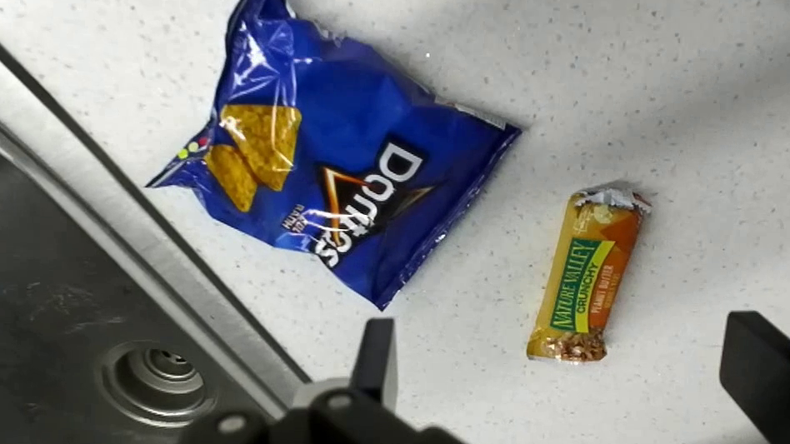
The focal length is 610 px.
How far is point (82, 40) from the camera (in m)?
0.303
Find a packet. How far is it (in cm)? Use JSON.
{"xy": [334, 162], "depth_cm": 30.5}
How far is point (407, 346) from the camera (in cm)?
41.8
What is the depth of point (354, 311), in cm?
40.0
